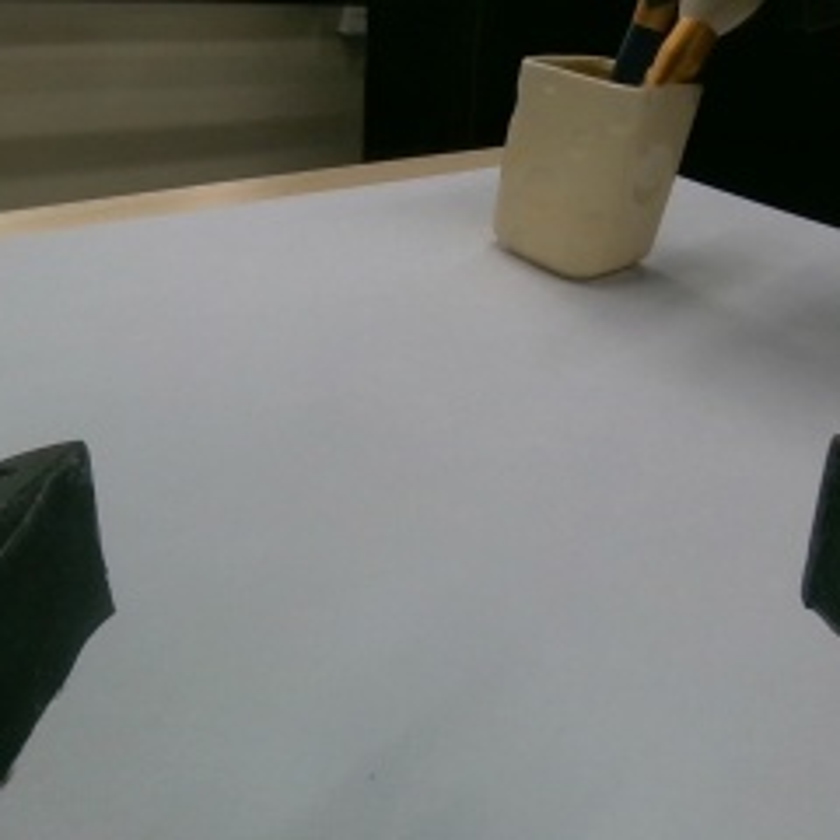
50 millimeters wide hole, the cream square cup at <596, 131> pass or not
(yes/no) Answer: No
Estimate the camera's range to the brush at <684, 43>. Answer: 398 millimeters
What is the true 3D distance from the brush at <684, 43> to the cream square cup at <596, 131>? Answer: 67 millimeters
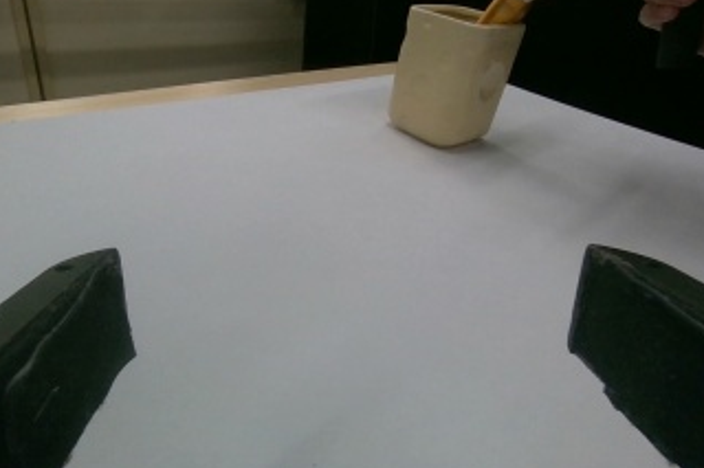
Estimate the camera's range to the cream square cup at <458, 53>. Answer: 390 millimeters
